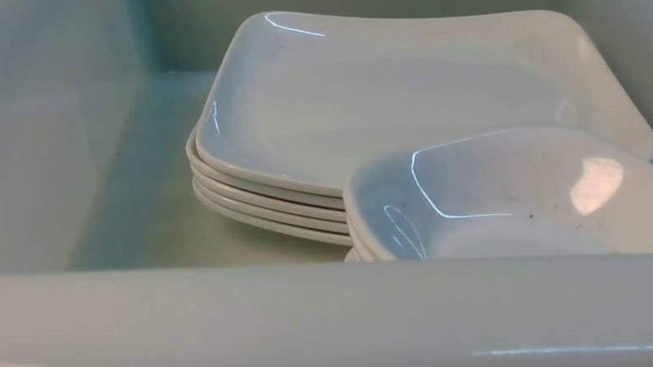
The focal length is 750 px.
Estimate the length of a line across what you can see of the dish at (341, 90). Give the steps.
Actual span ≈ 23.9 cm
Edge pixels: (206, 105), (631, 102)
Span in the image = √((631 − 206)² + (105 − 102)²) = 425 px
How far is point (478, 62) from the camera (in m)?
0.497
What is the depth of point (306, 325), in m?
0.126
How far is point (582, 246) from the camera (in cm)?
29.1
